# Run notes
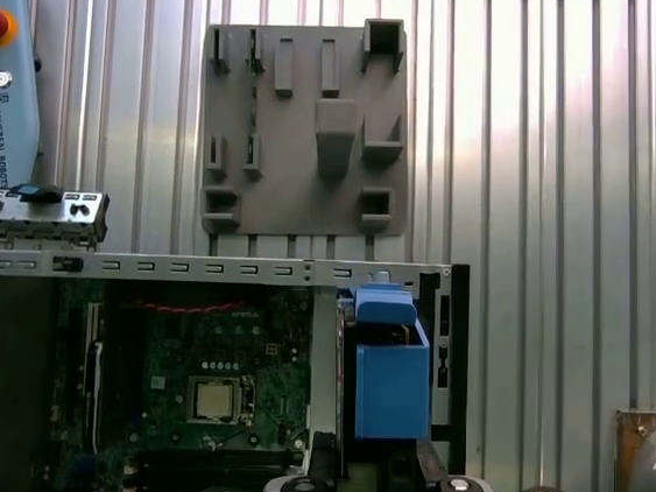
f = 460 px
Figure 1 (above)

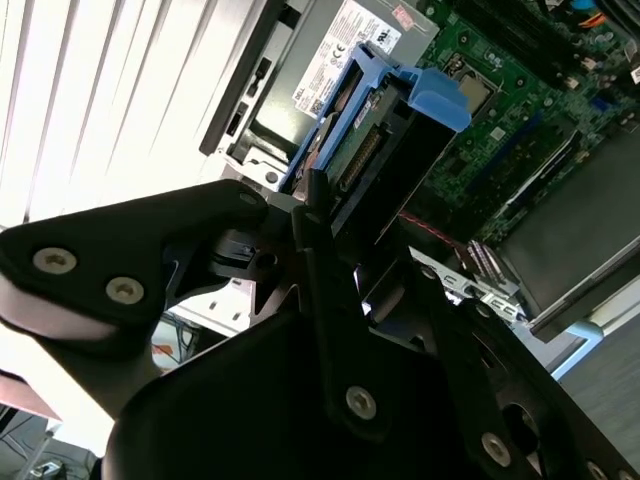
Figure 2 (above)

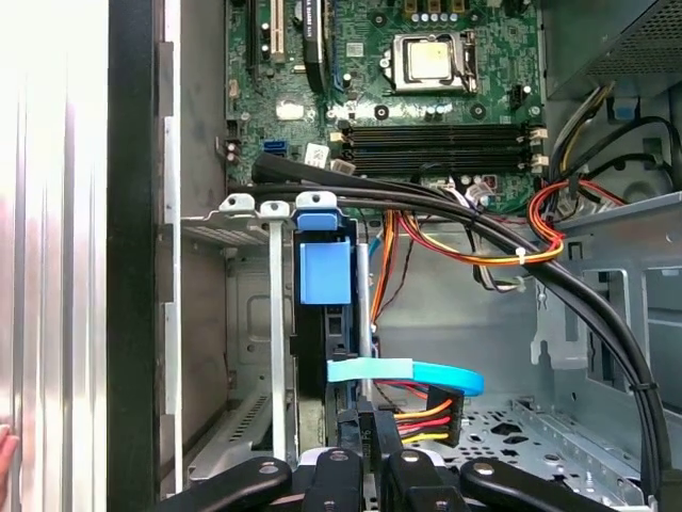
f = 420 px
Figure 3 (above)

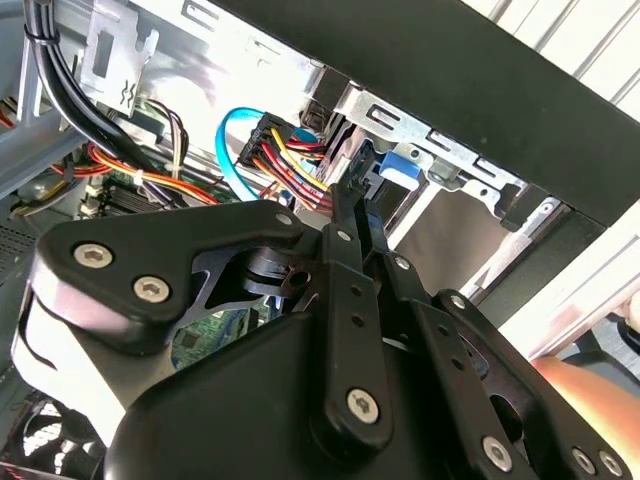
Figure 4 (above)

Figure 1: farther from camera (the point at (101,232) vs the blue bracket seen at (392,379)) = The point at (101,232).
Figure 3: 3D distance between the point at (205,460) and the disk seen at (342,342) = 8.7cm.
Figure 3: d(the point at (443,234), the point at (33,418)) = 36.1cm.
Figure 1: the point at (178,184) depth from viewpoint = 47.7cm.
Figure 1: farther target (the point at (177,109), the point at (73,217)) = The point at (177,109).
